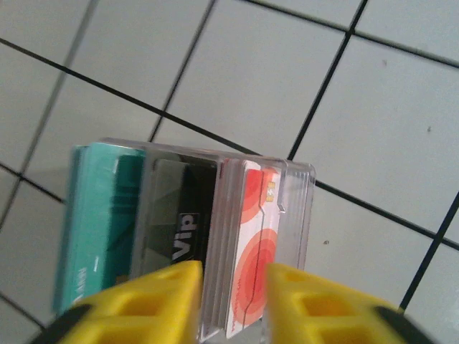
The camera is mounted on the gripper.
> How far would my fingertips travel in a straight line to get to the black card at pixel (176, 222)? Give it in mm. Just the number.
65
